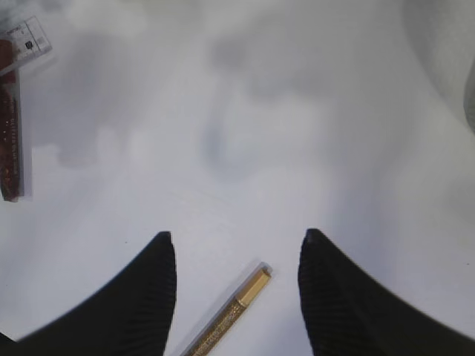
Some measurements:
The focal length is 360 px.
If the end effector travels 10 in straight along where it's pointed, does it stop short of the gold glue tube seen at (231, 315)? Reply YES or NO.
NO
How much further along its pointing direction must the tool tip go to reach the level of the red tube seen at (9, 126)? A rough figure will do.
8 in
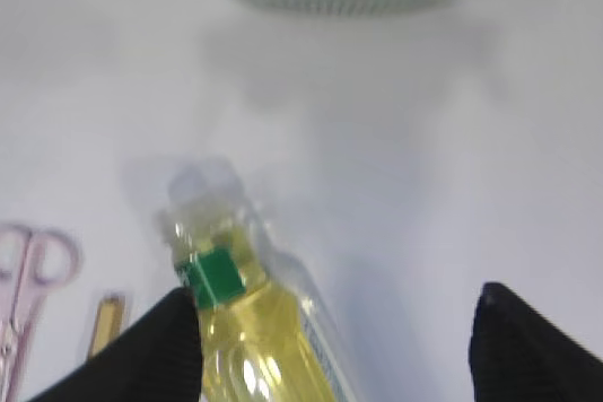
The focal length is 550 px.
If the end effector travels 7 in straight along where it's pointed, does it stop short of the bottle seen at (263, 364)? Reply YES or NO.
NO
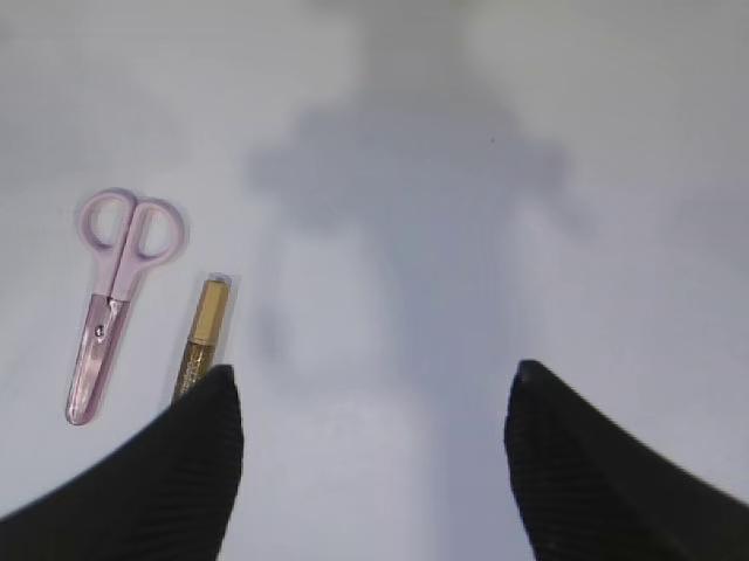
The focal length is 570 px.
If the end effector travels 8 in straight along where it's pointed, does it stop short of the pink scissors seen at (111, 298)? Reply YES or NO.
NO
